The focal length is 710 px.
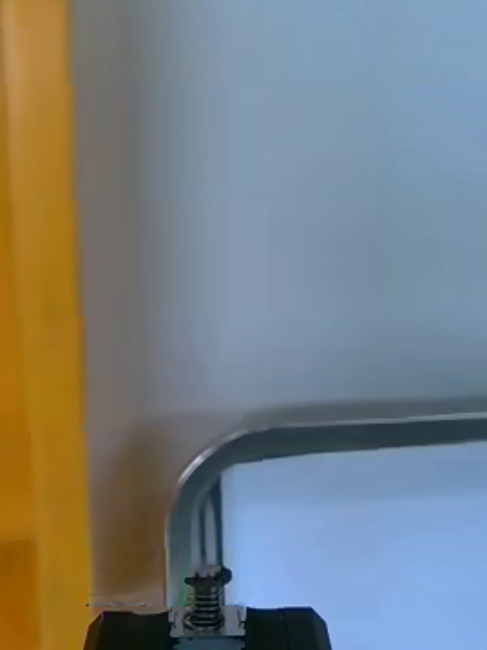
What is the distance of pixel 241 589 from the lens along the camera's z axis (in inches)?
11.90

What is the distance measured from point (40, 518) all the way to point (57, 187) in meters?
0.098

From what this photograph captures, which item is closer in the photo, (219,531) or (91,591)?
(91,591)

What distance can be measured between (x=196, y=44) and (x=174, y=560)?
0.608 ft

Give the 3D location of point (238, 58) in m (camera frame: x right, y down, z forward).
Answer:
(-0.002, -0.094, 0.248)

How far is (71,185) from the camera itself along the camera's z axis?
7.38 inches

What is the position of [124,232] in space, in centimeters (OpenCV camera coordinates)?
(-4.4, -3.4, 25.8)

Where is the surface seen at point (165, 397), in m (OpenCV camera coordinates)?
(-0.030, 0.028, 0.277)

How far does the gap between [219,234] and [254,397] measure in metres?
0.066

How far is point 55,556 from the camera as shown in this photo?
21.5cm

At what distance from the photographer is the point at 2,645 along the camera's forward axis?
0.758ft

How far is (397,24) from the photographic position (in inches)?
10.00

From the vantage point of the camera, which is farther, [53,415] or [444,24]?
[444,24]

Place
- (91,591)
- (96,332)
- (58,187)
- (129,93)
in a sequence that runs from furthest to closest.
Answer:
(96,332)
(129,93)
(91,591)
(58,187)

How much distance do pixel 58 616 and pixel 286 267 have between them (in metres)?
0.144

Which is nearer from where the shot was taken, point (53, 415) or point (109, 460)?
point (53, 415)

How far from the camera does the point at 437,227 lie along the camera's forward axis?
278 mm

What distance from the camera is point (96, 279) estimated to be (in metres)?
0.261

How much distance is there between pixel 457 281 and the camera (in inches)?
11.24

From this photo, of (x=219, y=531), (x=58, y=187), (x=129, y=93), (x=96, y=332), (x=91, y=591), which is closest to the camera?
(x=58, y=187)

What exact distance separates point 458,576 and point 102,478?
0.163 meters

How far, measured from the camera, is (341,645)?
1.046ft

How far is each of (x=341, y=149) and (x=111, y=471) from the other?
0.153 m
